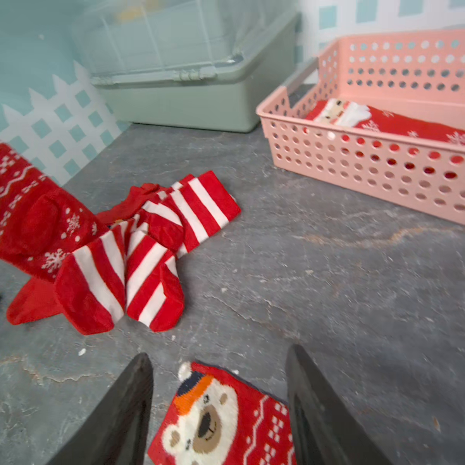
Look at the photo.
How far off is the bear sock near x=223, y=418 from the fingertips in each gripper direction, in mm? Use a full sentence. Answer: To bring the fingertips to the bear sock near x=223, y=418, the gripper must move 6 mm right, 124 mm down and 54 mm forward.
